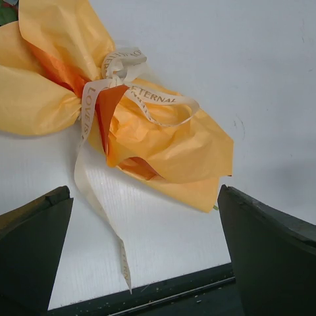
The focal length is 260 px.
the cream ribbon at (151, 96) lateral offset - right 0.6 centimeters
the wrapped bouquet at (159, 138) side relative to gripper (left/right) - right
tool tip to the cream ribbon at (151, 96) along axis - 19.7 centimeters
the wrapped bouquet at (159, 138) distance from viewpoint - 35.6 centimeters
